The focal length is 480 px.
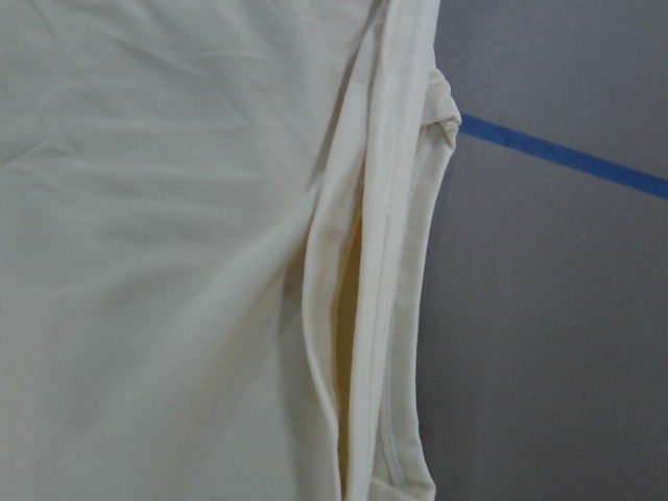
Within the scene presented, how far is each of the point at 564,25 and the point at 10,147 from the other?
277 mm

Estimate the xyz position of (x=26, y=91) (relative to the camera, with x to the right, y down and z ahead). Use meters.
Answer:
(-0.137, -0.070, 0.213)

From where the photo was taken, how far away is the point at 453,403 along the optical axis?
8.35 inches

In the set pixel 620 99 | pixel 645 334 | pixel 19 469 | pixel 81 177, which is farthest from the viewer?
pixel 620 99

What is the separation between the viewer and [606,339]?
22.8cm

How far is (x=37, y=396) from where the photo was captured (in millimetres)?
186

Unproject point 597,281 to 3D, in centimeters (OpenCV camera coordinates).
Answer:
(12.7, 1.6, 23.3)

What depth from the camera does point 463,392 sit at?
214 millimetres

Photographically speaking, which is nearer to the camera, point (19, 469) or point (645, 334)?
point (19, 469)

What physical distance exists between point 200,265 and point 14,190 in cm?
8.6

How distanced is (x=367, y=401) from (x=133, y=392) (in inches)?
3.71

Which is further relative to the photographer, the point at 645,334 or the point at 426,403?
the point at 645,334

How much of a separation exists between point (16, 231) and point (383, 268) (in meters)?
0.156

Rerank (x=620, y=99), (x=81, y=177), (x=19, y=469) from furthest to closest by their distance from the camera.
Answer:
1. (x=620, y=99)
2. (x=81, y=177)
3. (x=19, y=469)

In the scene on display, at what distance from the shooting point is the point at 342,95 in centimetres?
23.0

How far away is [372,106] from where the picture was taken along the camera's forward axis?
0.227 m

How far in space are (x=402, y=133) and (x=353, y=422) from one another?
0.130 metres

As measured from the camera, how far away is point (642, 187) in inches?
9.64

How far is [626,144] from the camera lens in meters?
0.248

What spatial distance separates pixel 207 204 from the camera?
213mm

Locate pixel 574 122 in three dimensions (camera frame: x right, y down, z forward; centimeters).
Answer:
(12.2, -6.5, 24.6)

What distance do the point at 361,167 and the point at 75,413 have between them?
0.155 metres

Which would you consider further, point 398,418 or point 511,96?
point 511,96
